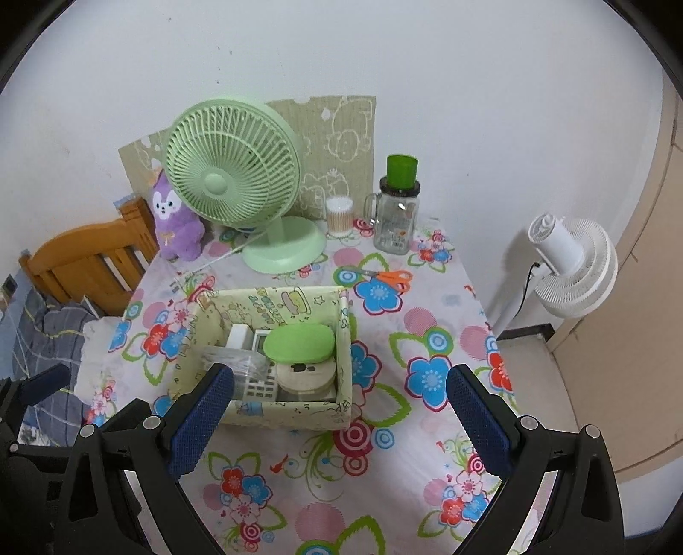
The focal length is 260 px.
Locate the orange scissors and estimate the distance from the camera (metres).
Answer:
(384, 276), 0.463 metres

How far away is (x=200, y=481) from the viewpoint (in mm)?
237

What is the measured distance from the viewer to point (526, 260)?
724 mm

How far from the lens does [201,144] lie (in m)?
0.25

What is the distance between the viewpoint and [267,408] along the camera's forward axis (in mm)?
220

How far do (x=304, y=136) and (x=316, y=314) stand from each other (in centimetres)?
35.7

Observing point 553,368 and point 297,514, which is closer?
point 297,514

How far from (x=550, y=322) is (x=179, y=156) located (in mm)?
1612

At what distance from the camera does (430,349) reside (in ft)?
1.19

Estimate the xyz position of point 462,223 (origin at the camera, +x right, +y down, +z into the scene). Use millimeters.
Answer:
(324, -180, 621)

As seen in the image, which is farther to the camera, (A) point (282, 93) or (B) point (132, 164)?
(B) point (132, 164)

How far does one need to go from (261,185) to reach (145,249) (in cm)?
49.8

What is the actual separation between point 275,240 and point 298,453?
1.238 feet

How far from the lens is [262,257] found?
19.10 inches

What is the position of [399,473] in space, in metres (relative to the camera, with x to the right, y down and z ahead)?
(0.071, 0.213, 0.250)

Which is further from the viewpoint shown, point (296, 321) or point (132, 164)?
point (132, 164)

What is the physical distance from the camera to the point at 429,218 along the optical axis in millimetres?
587

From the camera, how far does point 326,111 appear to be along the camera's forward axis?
41.6 centimetres
